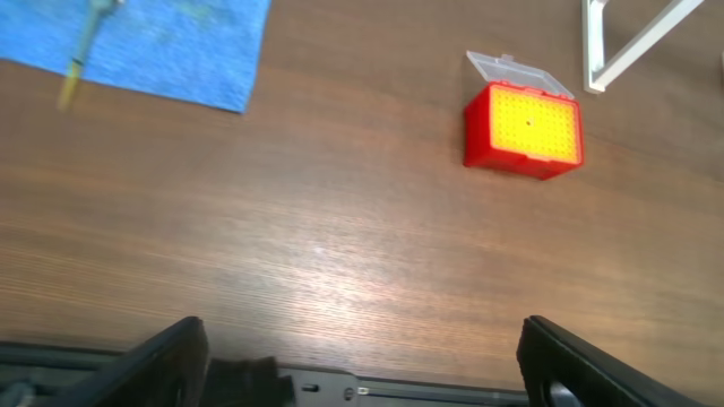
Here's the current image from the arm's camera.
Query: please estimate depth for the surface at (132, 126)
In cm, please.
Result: 36.7 cm
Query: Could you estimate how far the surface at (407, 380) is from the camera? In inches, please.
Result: 14.7 in
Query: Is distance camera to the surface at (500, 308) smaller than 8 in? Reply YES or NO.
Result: NO
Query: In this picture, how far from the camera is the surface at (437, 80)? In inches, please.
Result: 18.6 in
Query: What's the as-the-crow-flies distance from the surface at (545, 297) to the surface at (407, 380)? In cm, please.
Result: 19.7 cm
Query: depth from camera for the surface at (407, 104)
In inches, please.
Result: 17.9 in
